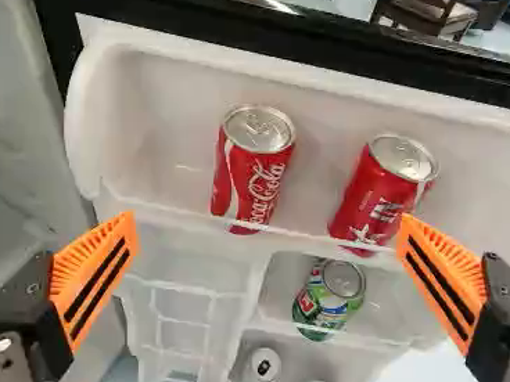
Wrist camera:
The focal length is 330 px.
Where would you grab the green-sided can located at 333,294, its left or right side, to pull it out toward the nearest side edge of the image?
right
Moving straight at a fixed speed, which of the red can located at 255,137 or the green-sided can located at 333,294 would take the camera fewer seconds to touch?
the red can
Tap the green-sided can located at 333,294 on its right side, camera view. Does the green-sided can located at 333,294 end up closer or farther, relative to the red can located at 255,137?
closer
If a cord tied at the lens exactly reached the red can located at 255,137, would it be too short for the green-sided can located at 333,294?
yes
